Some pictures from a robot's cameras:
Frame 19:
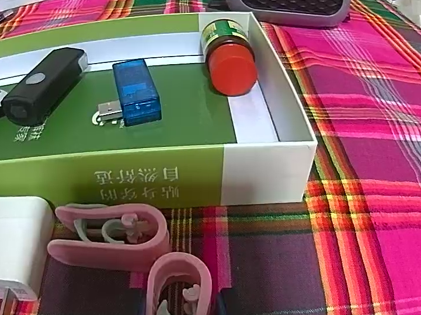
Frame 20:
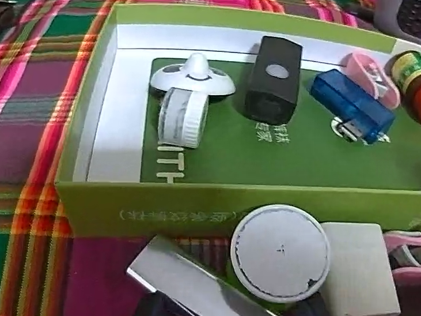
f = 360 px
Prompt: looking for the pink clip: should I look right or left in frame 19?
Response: left

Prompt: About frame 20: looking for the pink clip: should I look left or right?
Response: right

